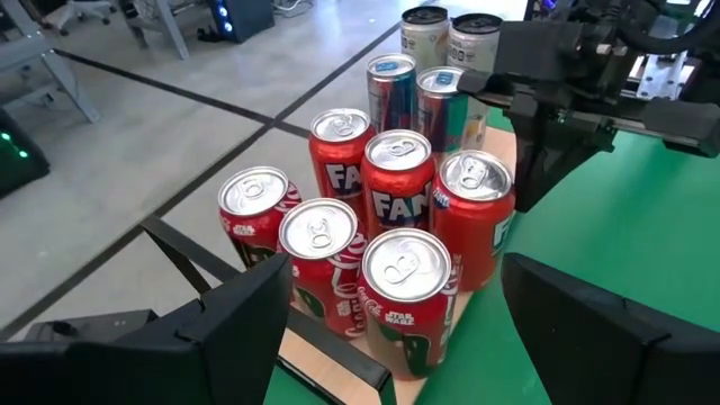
- Rotate this image 180 degrees: would the silver-topped can at (408, 280) then appear higher than the blue-tabbed can at (390, 68)?
1) no 2) yes
- 2
- If the silver-topped can at (408, 280) and the blue-tabbed can at (390, 68) were lined up directly in front of the lens without changing how far each is from it, which would stay fully visible, the blue-tabbed can at (390, 68) or the silver-topped can at (408, 280)?
1) the blue-tabbed can 2) the silver-topped can
- 2
